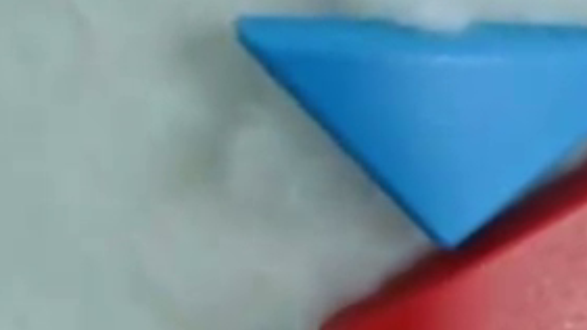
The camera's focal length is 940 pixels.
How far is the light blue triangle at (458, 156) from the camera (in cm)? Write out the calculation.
True span ≈ 2.4 cm
Edges: (456, 243), (462, 28)
Apparent span = √((462 − 456)² + (243 − 28)²) = 215 px
Distance = focal length × true span / apparent span = 940 × 2.4 / 215 = 10.5 cm
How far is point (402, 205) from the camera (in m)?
0.106
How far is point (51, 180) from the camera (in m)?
0.113
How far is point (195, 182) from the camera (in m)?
0.114
